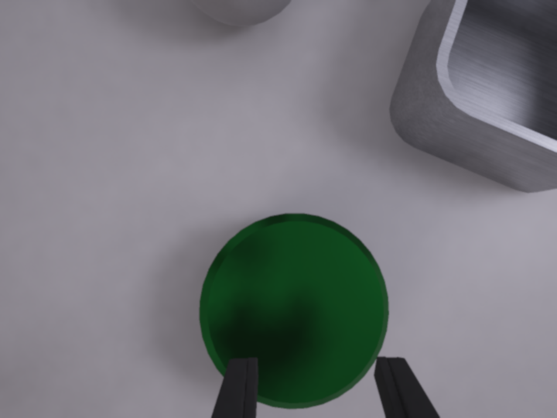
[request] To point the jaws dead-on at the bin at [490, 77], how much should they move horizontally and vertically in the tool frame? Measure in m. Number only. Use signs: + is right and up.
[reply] [+0.115, +0.052]
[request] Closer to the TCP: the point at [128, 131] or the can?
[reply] can
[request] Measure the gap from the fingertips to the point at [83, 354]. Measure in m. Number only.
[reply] 0.139
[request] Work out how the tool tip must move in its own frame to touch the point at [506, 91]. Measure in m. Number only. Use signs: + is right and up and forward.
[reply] [+0.125, +0.045, +0.154]
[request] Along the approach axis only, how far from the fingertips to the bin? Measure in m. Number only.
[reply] 0.157
